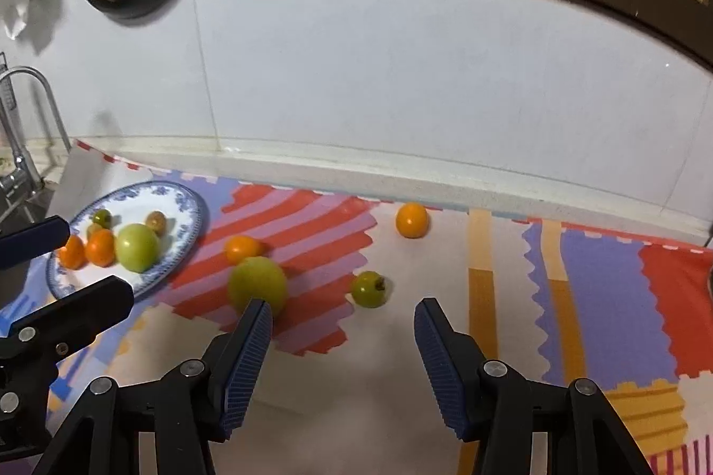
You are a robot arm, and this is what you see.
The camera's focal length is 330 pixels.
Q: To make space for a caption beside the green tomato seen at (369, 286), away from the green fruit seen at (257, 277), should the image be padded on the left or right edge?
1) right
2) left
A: 1) right
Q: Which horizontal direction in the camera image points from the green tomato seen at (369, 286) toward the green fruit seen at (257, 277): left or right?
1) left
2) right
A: 1) left
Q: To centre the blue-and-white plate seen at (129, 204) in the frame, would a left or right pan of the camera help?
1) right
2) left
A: 2) left
